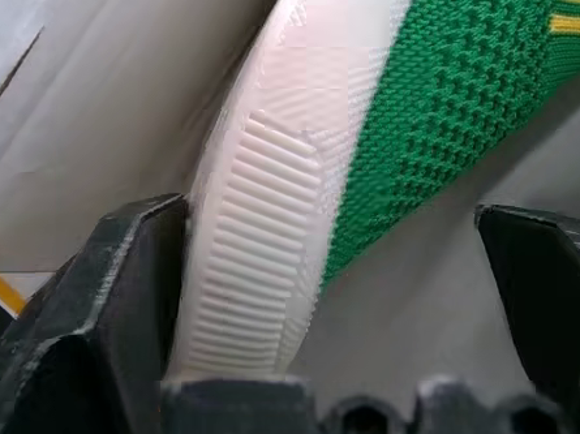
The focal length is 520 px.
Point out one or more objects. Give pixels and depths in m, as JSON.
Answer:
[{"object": "shoes", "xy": [331, 179], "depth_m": 0.077}]

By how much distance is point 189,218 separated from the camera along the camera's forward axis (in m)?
0.084

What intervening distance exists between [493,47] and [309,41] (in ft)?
0.120

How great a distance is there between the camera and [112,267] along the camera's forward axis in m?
0.066

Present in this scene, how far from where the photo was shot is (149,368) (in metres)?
0.070

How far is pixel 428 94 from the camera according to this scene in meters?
0.086

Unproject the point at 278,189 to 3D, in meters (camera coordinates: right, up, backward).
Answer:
(-0.002, 0.004, -0.075)

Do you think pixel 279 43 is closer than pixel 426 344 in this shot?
Yes

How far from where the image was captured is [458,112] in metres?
0.091

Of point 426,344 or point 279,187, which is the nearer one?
point 279,187

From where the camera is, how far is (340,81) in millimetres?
78

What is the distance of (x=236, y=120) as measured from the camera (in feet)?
0.235

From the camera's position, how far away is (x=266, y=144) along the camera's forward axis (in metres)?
0.073

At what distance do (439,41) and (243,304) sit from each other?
5.5 cm

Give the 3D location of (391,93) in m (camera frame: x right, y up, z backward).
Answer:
(0.017, 0.020, -0.083)

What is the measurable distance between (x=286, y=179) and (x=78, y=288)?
0.031 meters

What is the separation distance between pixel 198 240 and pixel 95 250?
14mm
